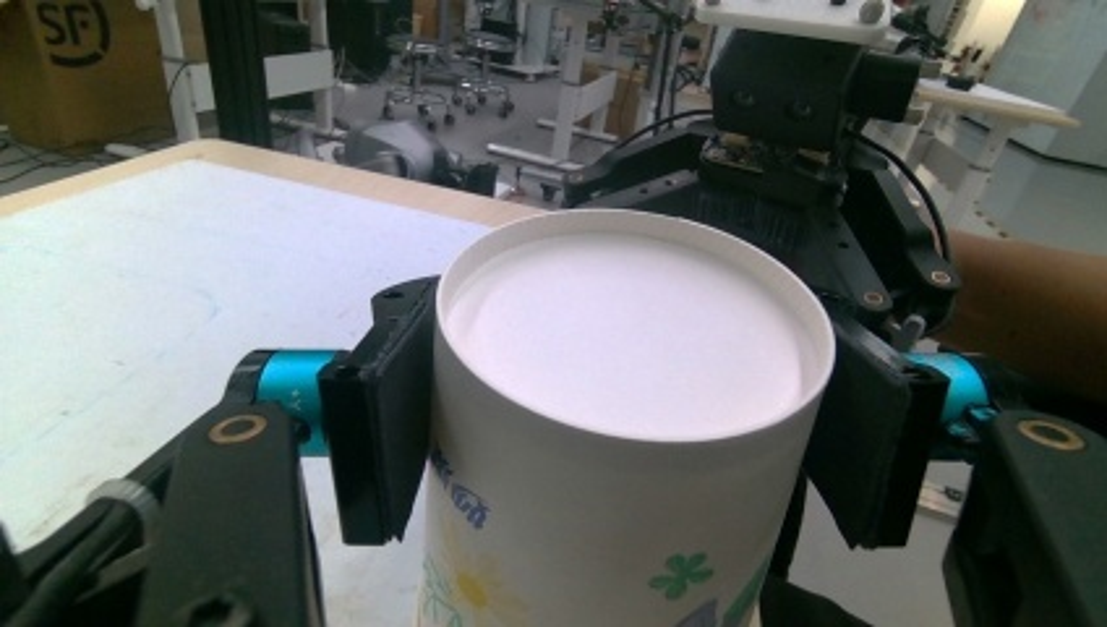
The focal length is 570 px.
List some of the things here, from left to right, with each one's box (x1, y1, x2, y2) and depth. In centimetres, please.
brown cardboard box: [0, 0, 172, 152]; 197.2 cm
brown cardboard box: [582, 63, 645, 138]; 331.7 cm

